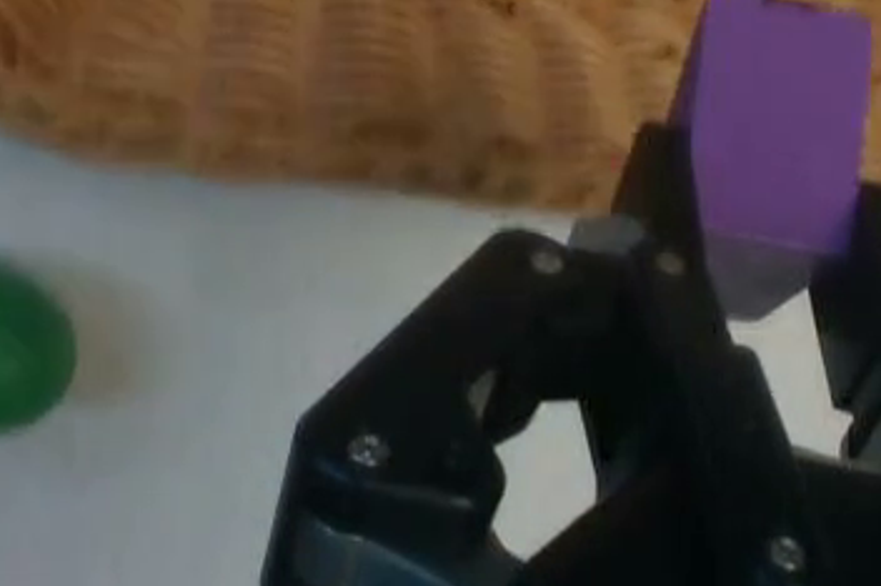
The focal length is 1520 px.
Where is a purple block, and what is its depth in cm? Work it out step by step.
Location: (772, 101)
Edges: (693, 147), (859, 165)
Apparent size = √((859 − 693)² + (165 − 147)²) = 167 px
Actual size ≈ 2.5 cm
Depth = focal length × actual size ÷ apparent size = 1520 × 2.5 ÷ 167 = 22.8 cm
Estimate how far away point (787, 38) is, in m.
0.231
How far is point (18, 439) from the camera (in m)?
0.424
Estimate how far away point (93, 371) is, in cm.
41.8
